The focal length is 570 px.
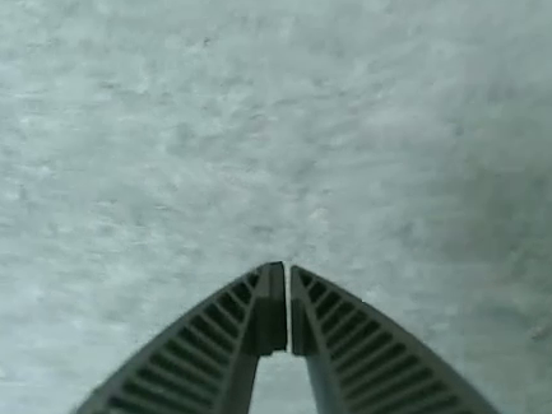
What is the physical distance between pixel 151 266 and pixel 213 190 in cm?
5.2

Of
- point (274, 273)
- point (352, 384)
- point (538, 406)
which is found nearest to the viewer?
point (352, 384)

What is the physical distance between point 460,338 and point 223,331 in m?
0.220

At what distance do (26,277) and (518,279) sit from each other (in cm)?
26.2

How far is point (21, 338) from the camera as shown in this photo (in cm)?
31.6

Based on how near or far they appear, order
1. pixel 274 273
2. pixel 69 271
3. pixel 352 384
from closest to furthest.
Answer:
1. pixel 352 384
2. pixel 274 273
3. pixel 69 271

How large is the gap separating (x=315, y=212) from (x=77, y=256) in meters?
0.130

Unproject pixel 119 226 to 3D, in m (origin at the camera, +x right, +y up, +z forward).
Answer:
(-0.085, -0.010, 0.322)

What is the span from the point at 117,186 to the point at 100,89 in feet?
0.192

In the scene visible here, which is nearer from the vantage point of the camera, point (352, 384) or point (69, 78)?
point (352, 384)

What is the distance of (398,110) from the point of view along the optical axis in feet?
1.047

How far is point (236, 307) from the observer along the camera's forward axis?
4.71 inches

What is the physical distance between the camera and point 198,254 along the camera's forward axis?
0.316 m

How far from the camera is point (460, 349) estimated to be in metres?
0.296

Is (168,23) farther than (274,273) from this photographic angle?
Yes

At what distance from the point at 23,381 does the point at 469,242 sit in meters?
0.244

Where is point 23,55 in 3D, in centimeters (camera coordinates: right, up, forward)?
(-14.6, 8.8, 34.4)

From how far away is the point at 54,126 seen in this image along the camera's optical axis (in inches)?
13.17

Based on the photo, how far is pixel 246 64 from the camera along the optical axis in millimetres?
331

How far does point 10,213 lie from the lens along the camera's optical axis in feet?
1.077

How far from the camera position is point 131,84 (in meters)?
0.335

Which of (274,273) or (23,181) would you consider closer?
(274,273)

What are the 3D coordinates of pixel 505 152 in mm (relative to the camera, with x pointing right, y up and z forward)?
(127, 30, 310)
